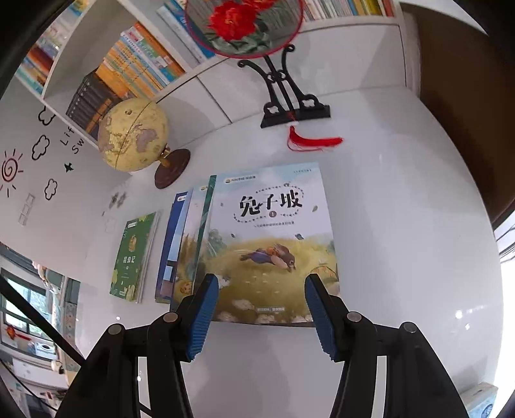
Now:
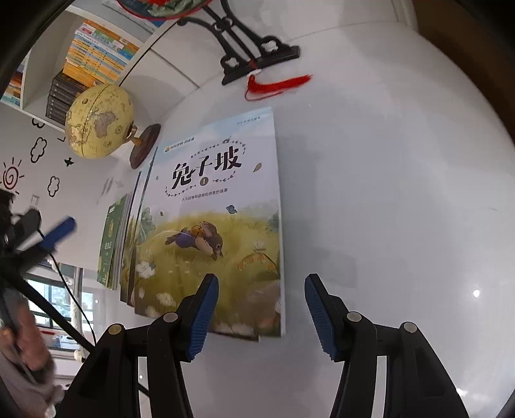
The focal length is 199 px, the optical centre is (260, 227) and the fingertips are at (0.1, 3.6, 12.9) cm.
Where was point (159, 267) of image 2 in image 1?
[234, 278]
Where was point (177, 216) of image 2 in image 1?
[250, 239]
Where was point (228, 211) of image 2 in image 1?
[296, 238]
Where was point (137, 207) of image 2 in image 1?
[196, 227]
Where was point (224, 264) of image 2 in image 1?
[297, 274]
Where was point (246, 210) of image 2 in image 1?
[310, 237]
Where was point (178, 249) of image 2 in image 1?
[254, 264]
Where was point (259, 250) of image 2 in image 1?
[323, 264]
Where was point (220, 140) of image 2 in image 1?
[281, 183]
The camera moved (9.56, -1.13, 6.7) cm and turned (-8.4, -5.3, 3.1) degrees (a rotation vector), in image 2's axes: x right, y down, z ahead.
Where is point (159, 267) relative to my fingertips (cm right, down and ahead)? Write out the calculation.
In image 1: (234, 278)
Lens distortion: too large to triangulate
Depth by eye ≈ 18.0 cm
Right of the camera ≈ -10.2 cm
Down from the camera ≈ 4.0 cm
From the fingertips = (right, down, depth) - fingertips = (-10.2, 4.0, 18.0) - (0.1, 3.6, 12.9) = (-10.3, 0.4, 5.1) cm
Between the fingers? no
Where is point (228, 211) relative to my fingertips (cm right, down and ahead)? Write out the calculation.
In image 1: (296, 238)
Lens distortion: small
Corrected for the turn = (296, 238) rotated by (8.4, 5.3, -3.1) degrees = (315, 206)
Disparity in x = 315 - 228 = 87 px
Pixels from centre = 315 - 260 = 55 px
Depth = (focal length · move right - pixels from centre · move ahead) / disparity = (199 · 9.56 - 55 · 6.7) / 87 = (1902.44 - 368.5) / 87 = 1533.94 / 87 = 17.6 cm
Right of the camera = (x - centre x) · depth / focal length = (228 - 260) · 17.6 / 199 = -2.8 cm
Down from the camera = (y - centre y) · depth / focal length = (211 - 227) · 17.6 / 199 = -1.4 cm
From the fingertips = (right, down, depth) - fingertips = (-2.8, -1.4, 17.6) - (0.1, 3.6, 12.9) = (-2.9, -5.0, 4.7) cm
Between the fingers? no
